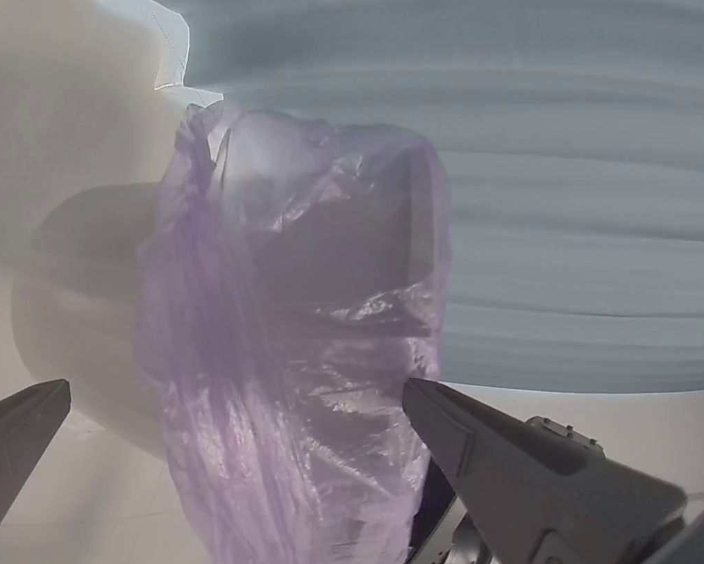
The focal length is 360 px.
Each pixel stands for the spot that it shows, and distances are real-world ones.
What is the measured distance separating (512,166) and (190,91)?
1.947 feet

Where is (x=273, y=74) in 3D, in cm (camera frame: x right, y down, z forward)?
(-10.0, -30.1, 46.4)

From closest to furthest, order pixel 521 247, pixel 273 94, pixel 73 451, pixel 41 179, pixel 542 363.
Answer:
pixel 41 179
pixel 73 451
pixel 273 94
pixel 521 247
pixel 542 363

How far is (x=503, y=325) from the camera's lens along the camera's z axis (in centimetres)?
125.7

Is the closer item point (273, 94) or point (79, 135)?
point (79, 135)

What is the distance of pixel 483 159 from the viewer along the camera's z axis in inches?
23.43

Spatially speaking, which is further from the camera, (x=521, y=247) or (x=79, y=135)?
(x=521, y=247)

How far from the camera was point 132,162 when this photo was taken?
453mm

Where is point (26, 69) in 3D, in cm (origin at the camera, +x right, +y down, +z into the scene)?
(-34.7, -23.0, 23.9)

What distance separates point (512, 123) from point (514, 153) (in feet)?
0.16

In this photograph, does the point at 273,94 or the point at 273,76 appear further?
the point at 273,94

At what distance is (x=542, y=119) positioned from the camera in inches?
21.34

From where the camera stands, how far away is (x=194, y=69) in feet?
1.55

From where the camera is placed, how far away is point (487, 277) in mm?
1003

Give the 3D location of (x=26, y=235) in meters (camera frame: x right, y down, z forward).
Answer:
(-0.372, -0.039, 0.302)

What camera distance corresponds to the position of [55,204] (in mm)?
334

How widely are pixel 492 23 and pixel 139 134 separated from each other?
21.12 inches

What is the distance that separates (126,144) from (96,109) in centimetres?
7.9

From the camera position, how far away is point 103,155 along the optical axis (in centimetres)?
39.2

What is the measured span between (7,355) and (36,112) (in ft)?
0.99

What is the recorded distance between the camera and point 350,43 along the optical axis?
0.43 meters

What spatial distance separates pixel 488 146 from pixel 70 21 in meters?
0.65

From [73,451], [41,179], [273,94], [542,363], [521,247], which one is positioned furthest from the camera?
[542,363]
